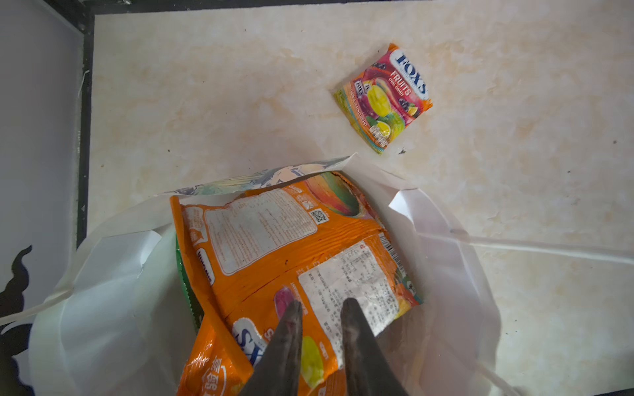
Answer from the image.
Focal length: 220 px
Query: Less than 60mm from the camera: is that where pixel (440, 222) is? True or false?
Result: False
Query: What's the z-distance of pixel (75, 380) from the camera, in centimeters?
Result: Approx. 12.2cm
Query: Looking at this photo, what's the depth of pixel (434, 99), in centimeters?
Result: Approx. 41.8cm
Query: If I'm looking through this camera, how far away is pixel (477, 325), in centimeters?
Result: Approx. 11.7cm
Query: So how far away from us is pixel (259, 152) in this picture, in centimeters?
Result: Approx. 38.5cm
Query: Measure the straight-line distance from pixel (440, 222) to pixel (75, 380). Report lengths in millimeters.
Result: Approx. 219mm
